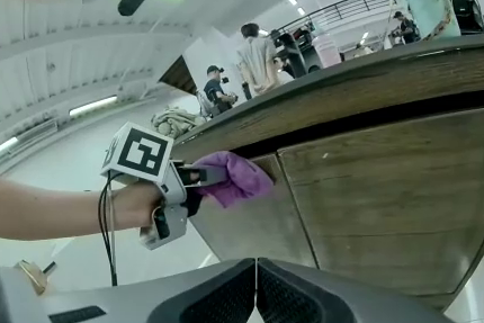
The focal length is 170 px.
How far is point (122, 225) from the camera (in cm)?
18.9
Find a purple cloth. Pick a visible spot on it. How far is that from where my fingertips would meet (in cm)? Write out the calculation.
Where the fingertips would meet: pixel (244, 255), depth ~ 10.7 cm
Purple cloth: pixel (248, 181), depth ~ 30.7 cm
Ahead = object depth - fingertip depth = 30.7 - 10.7 = 20.0 cm
Right of the fingertips ~ -0.5 cm
Down from the fingertips ~ -4.1 cm
Total distance = sqrt(ahead**2 + right**2 + down**2) = sqrt(20.0**2 + (-0.5)**2 + (-4.1)**2) = 20.4 cm
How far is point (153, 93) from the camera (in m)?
4.425
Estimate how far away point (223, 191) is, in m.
0.317
